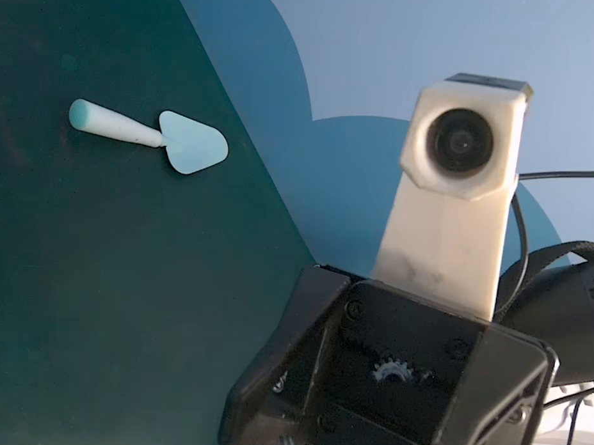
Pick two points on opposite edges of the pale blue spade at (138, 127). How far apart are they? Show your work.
True size ≈ 17.9 cm
Edge pixels: (73, 102), (222, 160)
Apparent size = √((222 - 73)² + (160 - 102)²) = 160 px
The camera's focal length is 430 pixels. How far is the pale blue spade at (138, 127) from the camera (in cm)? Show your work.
Depth = focal length · true size / apparent size = 430 · 17.9 / 160 = 48.1 cm
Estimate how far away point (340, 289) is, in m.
0.17
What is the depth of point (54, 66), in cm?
40.6
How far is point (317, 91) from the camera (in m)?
0.63
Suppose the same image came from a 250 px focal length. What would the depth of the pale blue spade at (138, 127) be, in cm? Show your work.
Depth = focal length · true size / apparent size = 250 · 17.9 / 160 = 28.0 cm
